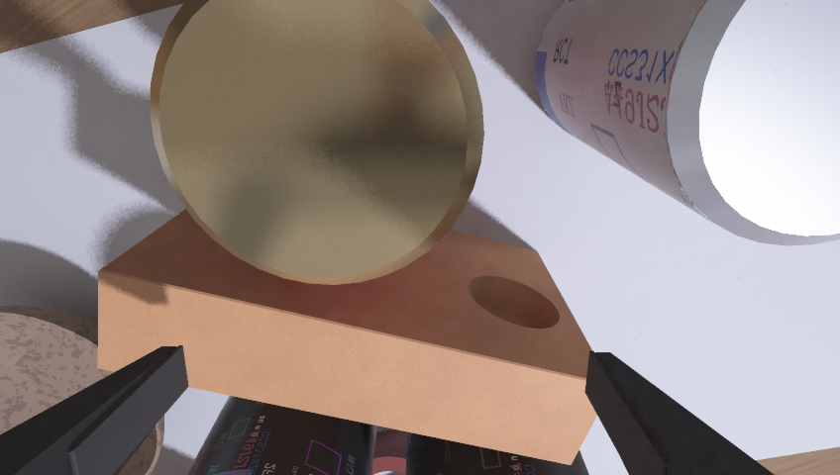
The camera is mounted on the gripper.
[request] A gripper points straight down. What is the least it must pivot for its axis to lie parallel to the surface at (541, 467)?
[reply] 0 deg.
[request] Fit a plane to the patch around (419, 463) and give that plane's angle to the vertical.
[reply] 0 deg.
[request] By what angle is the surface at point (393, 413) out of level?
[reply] 0 deg.
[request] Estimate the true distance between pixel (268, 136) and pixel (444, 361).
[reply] 80 millimeters.
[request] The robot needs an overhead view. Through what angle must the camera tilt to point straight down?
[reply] 23 deg.
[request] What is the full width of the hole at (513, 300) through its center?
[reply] 35 millimeters.
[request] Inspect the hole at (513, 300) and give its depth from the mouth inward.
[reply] 15 millimeters.
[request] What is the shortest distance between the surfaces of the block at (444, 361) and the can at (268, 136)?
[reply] 15 millimeters.
